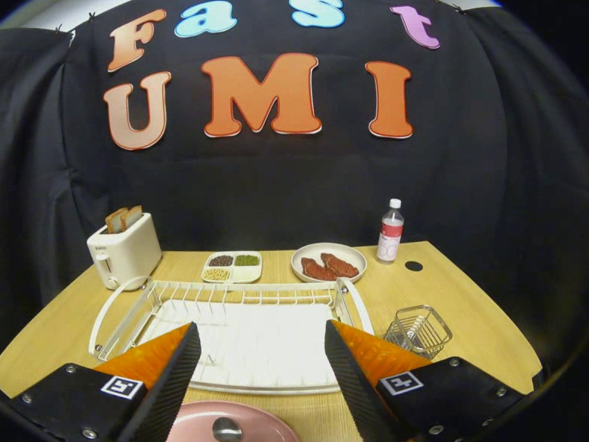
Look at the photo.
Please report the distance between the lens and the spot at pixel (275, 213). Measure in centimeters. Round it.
76 centimeters.

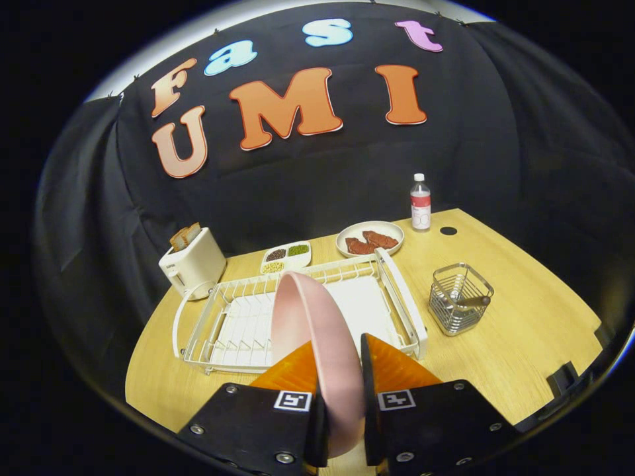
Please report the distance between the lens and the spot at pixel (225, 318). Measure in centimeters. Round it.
44 centimeters.

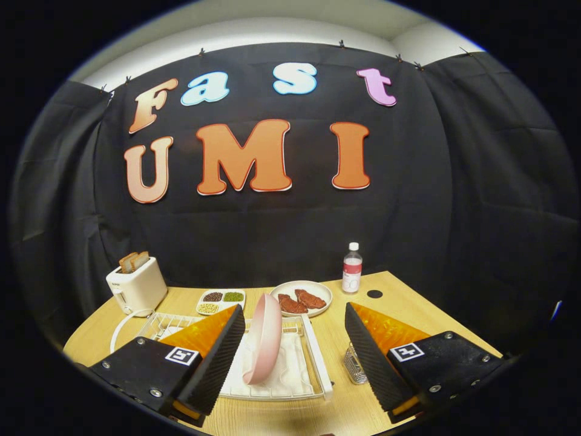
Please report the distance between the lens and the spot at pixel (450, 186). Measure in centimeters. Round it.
67 centimeters.

